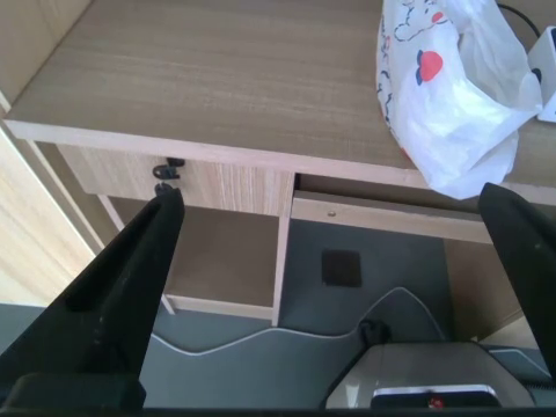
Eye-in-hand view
I'm trying to tell which is farther from the camera, the bag near (446, 99) or the point at (125, 48).
Farther: the point at (125, 48)
Are the camera and the point at (400, 326) more than 400mm apart?
yep
closer one? the point at (373, 283) / the point at (108, 87)
The point at (108, 87) is nearer the lens.
Say the depth of the point at (161, 177).
448mm from the camera.
Camera-to-point at (519, 88) range?
I'd estimate 405mm.
